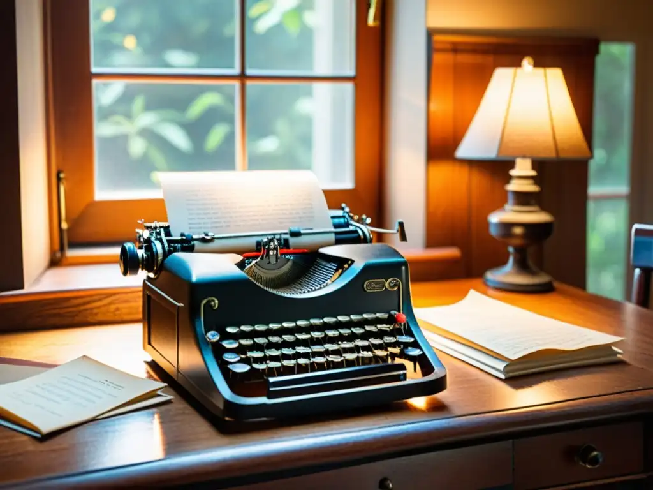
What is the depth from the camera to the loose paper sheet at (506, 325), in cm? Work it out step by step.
Opposite edges: (414, 309), (622, 339)
Physical size across the view ≈ 37.6 cm
Size in the image = sqrt((622 - 414)^2 + (339 - 309)^2) = 210 px
Focal length ≈ 830 px
Depth = focal length * physical size / size in the image = 830 * 37.6 / 210 = 148.6 cm
